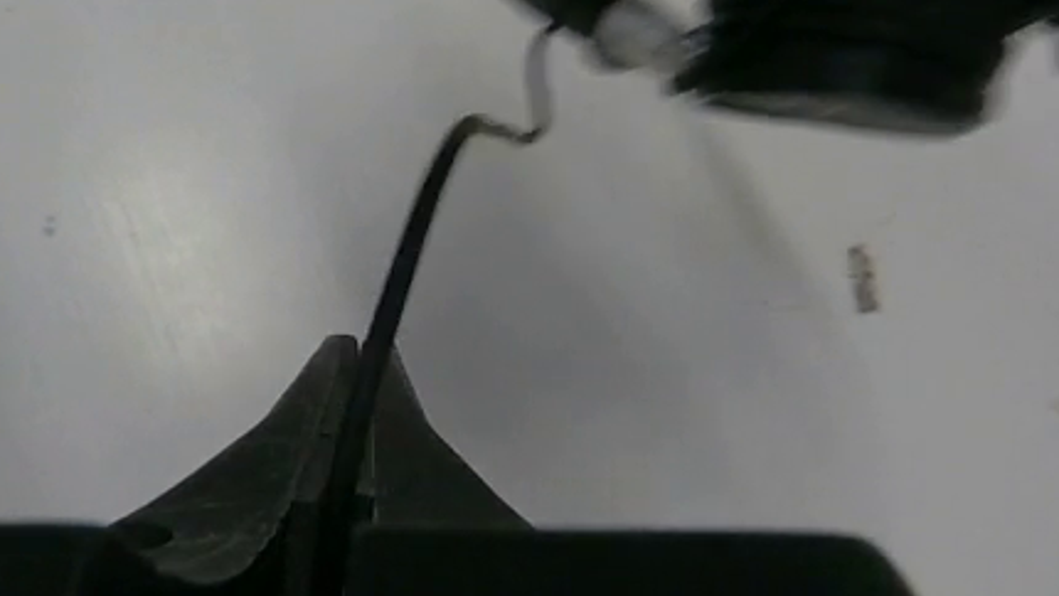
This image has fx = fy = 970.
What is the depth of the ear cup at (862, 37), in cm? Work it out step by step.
Physical size ≈ 6.4 cm
Edges: (713, 19), (1006, 56)
Size in the image = √((1006 − 713)² + (56 − 19)²) = 295 px
Distance from the camera = focal length × physical size / size in the image = 970 × 6.4 / 295 = 21.0 cm
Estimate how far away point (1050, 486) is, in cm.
38.6
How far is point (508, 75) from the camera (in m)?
0.429
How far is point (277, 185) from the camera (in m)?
0.394
